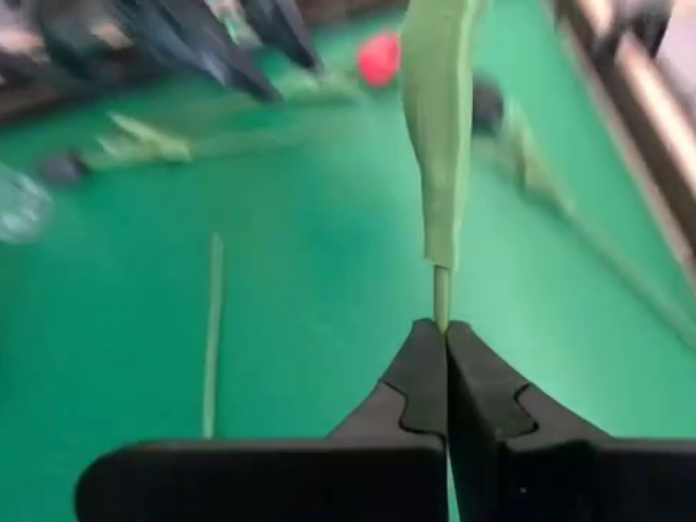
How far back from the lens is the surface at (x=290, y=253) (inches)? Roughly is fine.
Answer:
17 in
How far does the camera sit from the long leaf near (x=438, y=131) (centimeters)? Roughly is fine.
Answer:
10 cm
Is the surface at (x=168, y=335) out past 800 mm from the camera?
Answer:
no
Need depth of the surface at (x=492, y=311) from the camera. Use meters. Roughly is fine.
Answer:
0.36 m
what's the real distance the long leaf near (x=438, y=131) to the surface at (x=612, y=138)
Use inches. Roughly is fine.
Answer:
15 in
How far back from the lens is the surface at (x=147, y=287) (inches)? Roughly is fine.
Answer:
18 in
